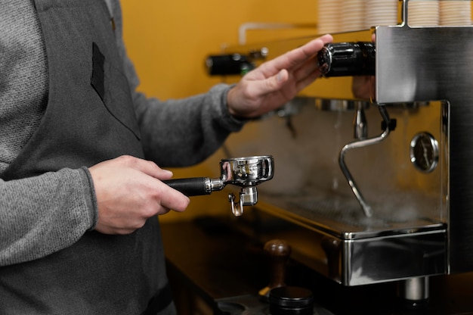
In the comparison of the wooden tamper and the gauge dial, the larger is the wooden tamper.
